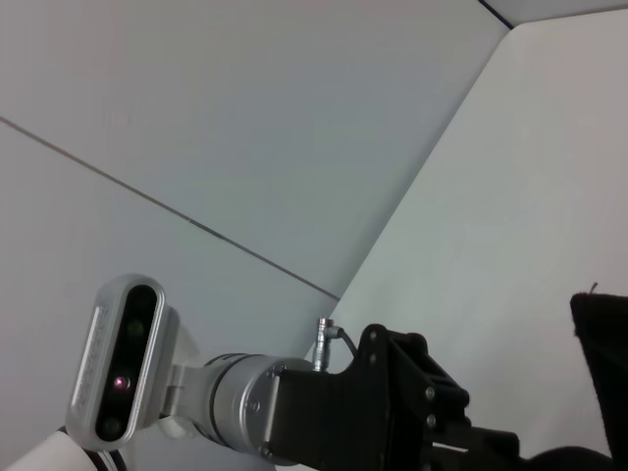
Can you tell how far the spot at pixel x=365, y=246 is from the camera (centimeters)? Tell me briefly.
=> About 78 cm from the camera.
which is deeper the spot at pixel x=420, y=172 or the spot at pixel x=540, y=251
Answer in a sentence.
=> I think the spot at pixel x=420, y=172.
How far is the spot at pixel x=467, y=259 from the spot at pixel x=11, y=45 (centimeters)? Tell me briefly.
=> Somewhere around 50 cm.
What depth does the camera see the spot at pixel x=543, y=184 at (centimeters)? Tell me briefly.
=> Depth: 55 cm.
